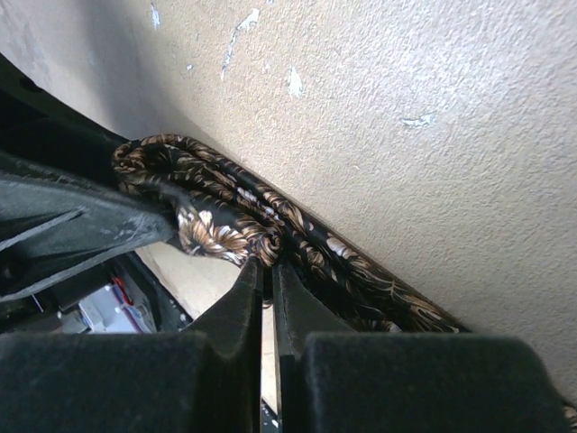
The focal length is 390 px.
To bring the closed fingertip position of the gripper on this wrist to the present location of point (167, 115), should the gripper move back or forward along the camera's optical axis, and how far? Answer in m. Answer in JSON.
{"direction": "forward", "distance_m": 0.021}

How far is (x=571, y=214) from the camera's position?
72 millimetres

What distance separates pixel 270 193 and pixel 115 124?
0.448 feet

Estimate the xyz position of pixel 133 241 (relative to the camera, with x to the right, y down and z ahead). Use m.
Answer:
(-0.062, 0.010, 0.153)

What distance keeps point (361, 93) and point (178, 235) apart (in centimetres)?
9.8

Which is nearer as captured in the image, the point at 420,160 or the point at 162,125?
the point at 420,160

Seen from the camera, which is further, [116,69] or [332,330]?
[116,69]

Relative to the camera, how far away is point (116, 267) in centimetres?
36.8

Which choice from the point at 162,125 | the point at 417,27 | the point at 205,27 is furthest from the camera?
the point at 162,125

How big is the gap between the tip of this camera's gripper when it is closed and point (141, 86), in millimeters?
101

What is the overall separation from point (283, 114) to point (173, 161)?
6.4 centimetres

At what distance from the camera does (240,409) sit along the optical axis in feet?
0.194

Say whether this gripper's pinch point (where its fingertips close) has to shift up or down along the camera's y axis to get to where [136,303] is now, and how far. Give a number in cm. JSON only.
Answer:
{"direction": "down", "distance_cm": 6.9}

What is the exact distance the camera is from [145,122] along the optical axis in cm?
19.2

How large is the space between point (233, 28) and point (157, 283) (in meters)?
0.260

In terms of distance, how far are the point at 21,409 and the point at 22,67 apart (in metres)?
0.392

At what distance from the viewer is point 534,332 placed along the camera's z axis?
0.292 feet

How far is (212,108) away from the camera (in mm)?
142

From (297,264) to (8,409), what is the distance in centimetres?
10.8

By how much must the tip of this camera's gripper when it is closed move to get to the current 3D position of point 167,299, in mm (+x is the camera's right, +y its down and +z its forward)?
(-95, 52, 175)

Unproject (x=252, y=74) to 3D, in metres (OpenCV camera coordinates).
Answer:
(-0.011, -0.042, 0.117)

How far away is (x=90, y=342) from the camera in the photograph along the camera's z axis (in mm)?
33

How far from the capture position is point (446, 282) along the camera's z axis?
10.1cm

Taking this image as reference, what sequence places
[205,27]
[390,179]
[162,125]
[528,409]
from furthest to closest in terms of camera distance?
[162,125], [205,27], [390,179], [528,409]

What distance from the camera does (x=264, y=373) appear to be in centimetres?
8.0

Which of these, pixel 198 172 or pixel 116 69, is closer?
pixel 198 172

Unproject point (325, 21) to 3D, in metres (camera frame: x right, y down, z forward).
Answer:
(0.008, -0.045, 0.090)
